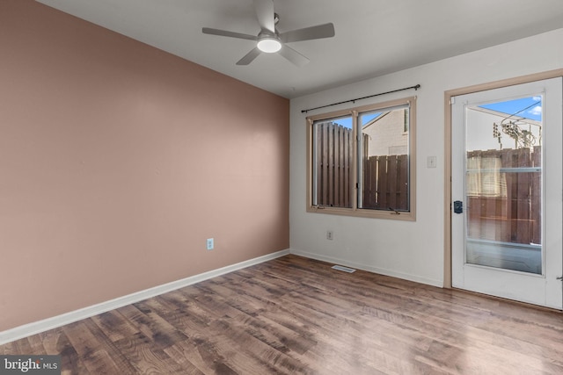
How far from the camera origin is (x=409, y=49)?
284 cm

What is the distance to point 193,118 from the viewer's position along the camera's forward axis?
3201mm

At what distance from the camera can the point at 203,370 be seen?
5.64 ft

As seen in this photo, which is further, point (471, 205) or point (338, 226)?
point (338, 226)

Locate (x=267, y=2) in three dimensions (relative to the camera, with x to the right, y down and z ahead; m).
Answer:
(-0.09, -1.25, 1.83)

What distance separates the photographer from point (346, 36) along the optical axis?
2590 mm

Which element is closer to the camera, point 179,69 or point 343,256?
point 179,69

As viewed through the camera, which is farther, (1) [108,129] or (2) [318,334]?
(1) [108,129]

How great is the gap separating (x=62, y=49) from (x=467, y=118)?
12.9 ft

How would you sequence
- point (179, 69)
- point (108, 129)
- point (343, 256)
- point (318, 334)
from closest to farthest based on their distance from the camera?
point (318, 334) → point (108, 129) → point (179, 69) → point (343, 256)

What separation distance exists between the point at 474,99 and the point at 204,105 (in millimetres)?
3025

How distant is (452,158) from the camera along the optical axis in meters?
3.04

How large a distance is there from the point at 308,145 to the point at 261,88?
1114 millimetres

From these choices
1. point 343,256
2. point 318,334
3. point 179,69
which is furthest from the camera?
point 343,256

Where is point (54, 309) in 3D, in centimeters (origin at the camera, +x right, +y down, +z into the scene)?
(-186, 100, 223)

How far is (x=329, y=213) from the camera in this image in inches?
162

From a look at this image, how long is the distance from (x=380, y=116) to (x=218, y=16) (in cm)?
237

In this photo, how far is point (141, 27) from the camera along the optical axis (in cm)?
249

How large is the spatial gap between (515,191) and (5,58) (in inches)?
179

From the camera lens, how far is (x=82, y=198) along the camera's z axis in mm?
2375

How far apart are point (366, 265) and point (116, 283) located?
293 cm

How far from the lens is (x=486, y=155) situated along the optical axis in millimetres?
2855

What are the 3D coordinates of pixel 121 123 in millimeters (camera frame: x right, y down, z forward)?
(-1532, -616, 2615)
